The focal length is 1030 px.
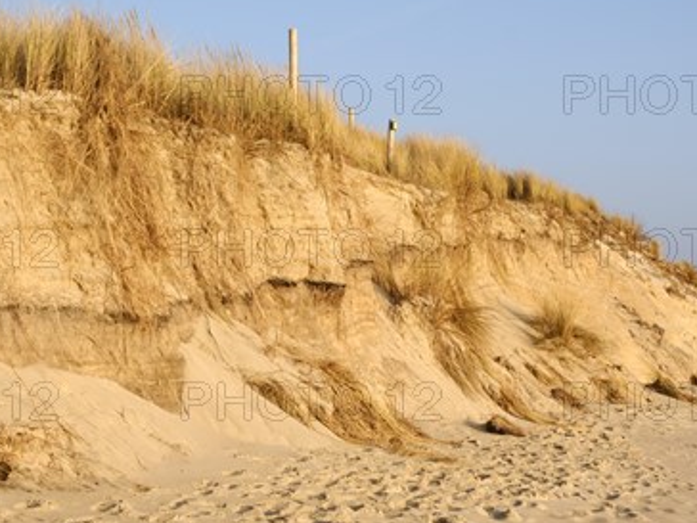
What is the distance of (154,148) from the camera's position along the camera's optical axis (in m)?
8.94

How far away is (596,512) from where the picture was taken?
7.20 metres

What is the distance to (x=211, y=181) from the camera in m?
9.39

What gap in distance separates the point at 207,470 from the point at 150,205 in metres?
2.40

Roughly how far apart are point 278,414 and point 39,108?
315cm

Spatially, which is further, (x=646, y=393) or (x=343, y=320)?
(x=646, y=393)

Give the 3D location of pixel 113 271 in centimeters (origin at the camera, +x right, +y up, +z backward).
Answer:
(-187, -8, -826)

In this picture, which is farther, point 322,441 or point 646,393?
point 646,393

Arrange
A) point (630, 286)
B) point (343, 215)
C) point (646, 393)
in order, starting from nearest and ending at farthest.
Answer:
point (343, 215) → point (646, 393) → point (630, 286)

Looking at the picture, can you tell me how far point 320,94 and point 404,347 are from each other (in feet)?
9.37

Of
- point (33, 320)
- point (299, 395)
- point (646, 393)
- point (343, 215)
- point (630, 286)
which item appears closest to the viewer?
point (33, 320)

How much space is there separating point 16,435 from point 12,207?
1.83 meters

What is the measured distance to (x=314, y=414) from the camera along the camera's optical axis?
902 cm

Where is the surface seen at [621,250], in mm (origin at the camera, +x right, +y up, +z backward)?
(4531, 190, -17063)

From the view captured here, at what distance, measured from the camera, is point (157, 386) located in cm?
826

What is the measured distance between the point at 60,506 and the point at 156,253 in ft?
9.24

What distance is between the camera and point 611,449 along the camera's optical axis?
31.6 ft

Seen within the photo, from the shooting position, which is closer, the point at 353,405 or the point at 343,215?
the point at 353,405

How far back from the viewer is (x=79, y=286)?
8.02 metres

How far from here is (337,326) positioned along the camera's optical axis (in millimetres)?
10283

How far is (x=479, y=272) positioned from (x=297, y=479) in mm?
6609

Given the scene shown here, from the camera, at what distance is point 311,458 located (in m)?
8.13

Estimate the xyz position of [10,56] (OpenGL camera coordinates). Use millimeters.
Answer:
(-2732, 1654, -8465)
